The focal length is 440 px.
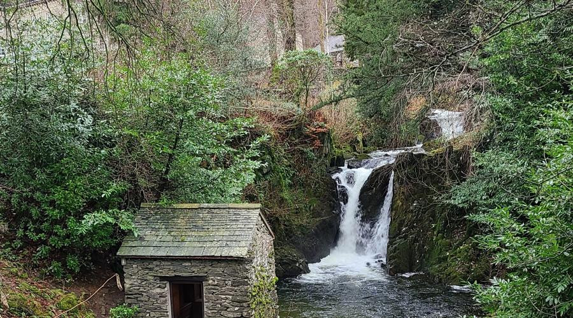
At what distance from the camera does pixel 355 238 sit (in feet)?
52.2

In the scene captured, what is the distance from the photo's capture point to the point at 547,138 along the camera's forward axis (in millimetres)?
6410

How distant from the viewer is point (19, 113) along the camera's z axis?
7586 millimetres

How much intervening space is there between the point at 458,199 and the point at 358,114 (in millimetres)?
5631

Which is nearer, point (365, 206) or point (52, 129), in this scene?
point (52, 129)

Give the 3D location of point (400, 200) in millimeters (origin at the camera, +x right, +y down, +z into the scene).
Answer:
(3807, 1397, 14812)

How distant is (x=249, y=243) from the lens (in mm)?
7734

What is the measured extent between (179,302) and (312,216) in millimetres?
7387

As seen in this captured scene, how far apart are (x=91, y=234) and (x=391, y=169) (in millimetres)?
10505

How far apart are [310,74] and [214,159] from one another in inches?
216

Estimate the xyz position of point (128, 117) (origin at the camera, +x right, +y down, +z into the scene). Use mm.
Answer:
(-3111, -807, 8695)

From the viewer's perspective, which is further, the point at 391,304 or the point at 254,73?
the point at 254,73

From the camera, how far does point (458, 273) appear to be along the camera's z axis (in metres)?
12.3

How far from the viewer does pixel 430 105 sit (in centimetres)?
1045

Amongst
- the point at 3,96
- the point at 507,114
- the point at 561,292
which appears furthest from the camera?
the point at 507,114

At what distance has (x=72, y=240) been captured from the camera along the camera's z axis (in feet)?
27.1

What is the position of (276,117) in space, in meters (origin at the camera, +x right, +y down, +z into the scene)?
(-0.34, -1.43, 15.18)

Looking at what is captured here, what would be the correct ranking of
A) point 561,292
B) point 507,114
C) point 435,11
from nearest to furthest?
point 561,292
point 507,114
point 435,11

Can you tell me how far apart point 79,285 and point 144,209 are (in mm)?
1792

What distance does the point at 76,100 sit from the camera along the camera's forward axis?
26.5 ft

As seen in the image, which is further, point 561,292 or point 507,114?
point 507,114

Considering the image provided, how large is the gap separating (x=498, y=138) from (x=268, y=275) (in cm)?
592

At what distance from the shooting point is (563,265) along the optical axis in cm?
446
